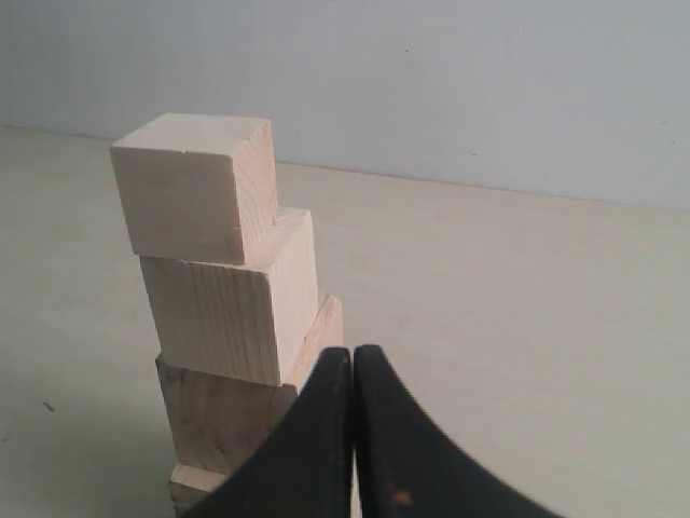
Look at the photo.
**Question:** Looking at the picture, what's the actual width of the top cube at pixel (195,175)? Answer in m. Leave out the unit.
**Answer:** 0.053

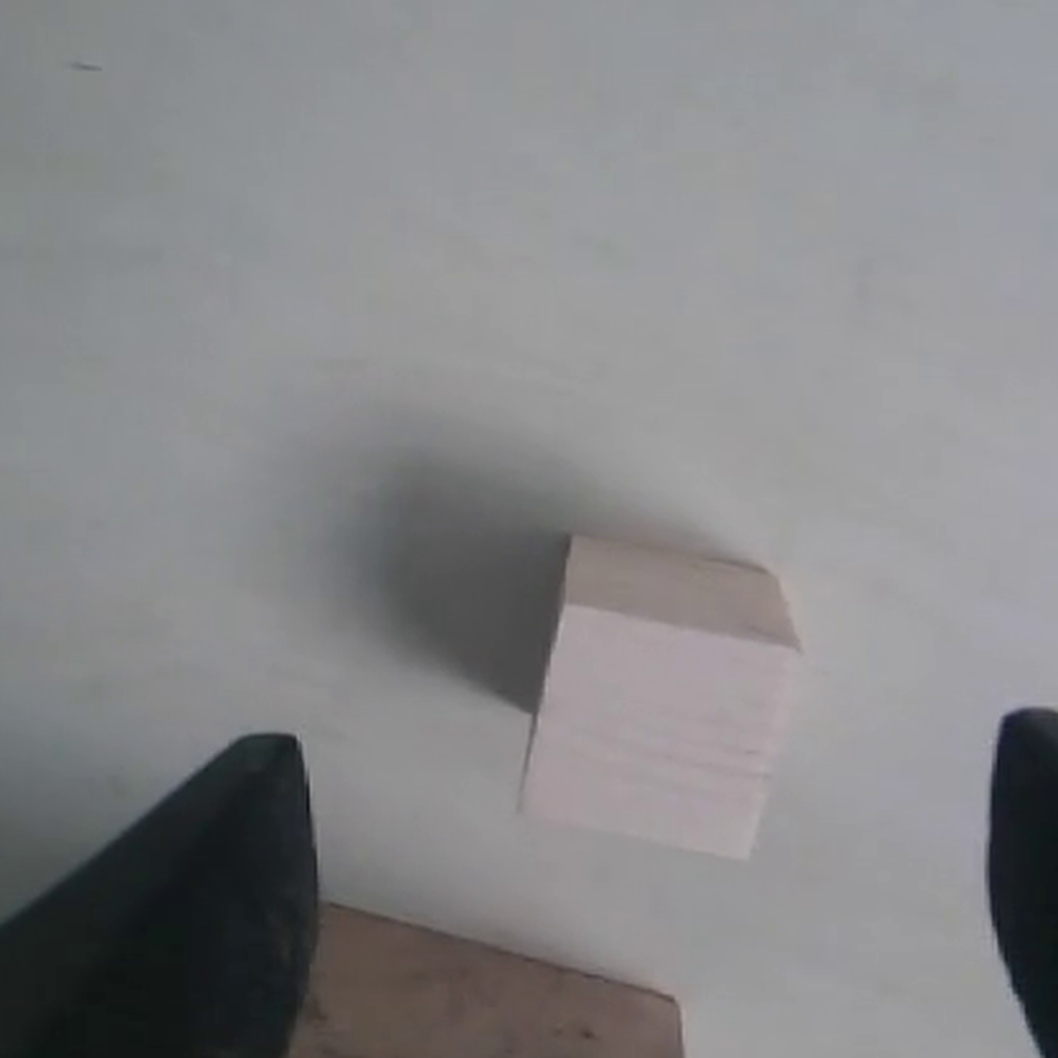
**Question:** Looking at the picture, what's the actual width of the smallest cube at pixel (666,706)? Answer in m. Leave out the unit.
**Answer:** 0.040

